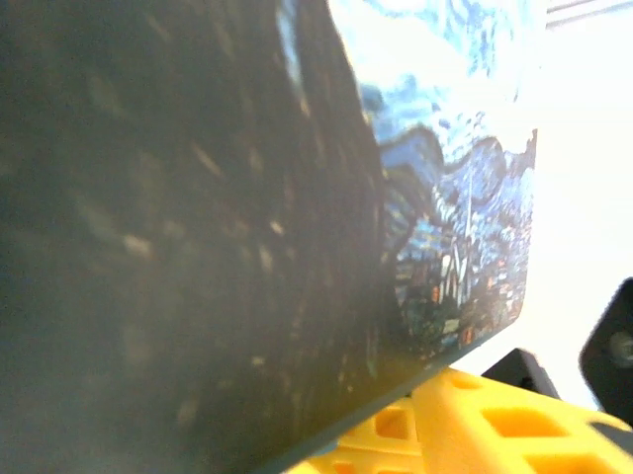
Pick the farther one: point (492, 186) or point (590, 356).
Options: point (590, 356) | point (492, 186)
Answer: point (590, 356)
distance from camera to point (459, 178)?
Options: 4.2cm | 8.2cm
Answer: 8.2cm
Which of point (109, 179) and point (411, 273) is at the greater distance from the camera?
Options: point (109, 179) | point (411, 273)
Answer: point (411, 273)
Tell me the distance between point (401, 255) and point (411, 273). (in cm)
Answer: 0.5cm
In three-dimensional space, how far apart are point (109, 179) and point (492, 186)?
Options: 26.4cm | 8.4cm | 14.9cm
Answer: 8.4cm
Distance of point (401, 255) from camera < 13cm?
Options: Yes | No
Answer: Yes
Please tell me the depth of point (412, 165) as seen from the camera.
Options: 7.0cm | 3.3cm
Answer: 7.0cm
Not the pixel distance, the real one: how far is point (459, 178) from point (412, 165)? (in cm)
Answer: 1.8cm
